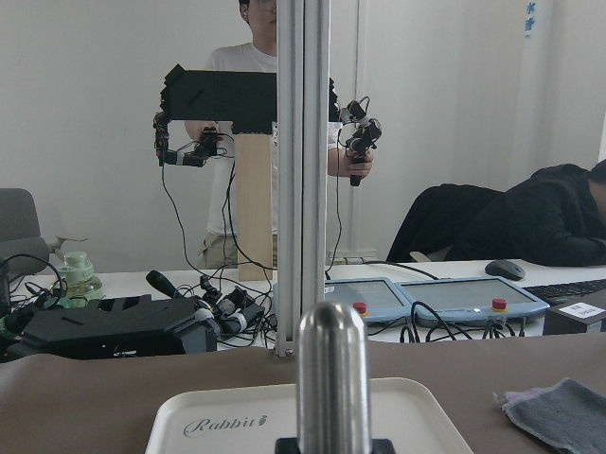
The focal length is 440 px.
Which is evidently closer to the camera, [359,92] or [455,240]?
[455,240]

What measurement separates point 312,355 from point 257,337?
79.8 centimetres

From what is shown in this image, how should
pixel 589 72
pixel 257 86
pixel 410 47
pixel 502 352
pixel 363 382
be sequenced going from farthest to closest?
pixel 410 47 → pixel 589 72 → pixel 257 86 → pixel 502 352 → pixel 363 382

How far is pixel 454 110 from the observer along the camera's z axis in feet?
8.424

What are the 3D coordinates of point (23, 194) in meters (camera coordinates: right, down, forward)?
(-1.342, -0.169, 2.103)

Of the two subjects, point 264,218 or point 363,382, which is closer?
point 363,382

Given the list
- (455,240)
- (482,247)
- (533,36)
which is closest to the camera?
(482,247)

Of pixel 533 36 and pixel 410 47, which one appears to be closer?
pixel 533 36

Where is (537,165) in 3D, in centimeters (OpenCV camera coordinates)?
(122.3, -33.3, 230.2)

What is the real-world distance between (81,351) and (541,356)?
0.646m

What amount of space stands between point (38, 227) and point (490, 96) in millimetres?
2500

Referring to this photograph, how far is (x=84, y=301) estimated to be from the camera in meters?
0.891

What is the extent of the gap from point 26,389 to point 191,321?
234mm

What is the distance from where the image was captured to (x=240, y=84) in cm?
108.9

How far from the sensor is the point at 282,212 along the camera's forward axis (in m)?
0.562

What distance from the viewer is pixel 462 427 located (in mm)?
465

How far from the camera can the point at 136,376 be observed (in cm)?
55.5

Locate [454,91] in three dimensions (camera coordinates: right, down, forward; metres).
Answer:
(0.874, -0.800, 2.543)

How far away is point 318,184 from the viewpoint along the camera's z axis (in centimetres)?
55.7

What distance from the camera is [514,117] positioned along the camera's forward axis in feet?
7.548

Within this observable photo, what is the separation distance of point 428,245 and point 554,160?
2.791ft

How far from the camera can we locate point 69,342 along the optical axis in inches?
24.15

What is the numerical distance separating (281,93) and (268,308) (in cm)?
60.1
